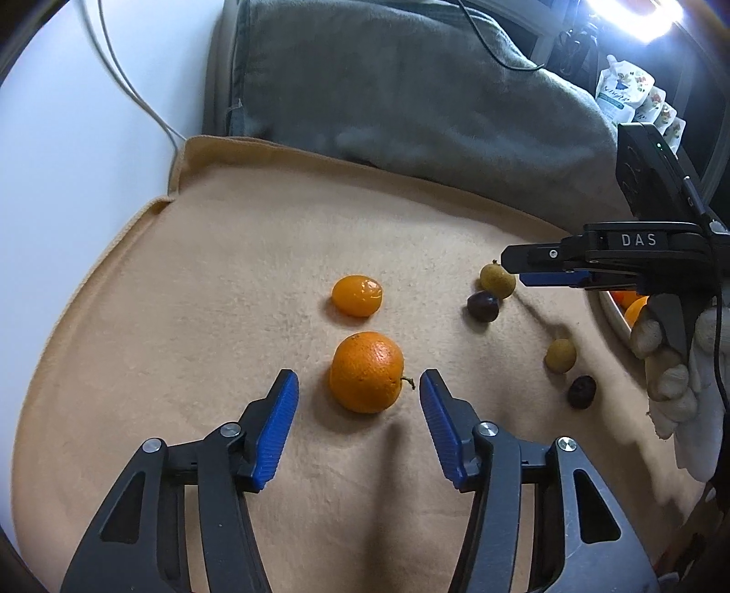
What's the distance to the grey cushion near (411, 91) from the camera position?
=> ~0.196 meters
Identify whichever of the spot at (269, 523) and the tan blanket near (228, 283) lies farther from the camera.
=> the tan blanket near (228, 283)
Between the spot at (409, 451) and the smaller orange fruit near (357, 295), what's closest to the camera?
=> the spot at (409, 451)
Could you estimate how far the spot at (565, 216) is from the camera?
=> ~0.266 meters
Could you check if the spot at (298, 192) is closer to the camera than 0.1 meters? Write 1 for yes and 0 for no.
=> 0
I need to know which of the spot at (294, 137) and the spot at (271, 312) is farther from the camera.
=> the spot at (294, 137)
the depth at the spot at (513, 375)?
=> ~0.158 meters
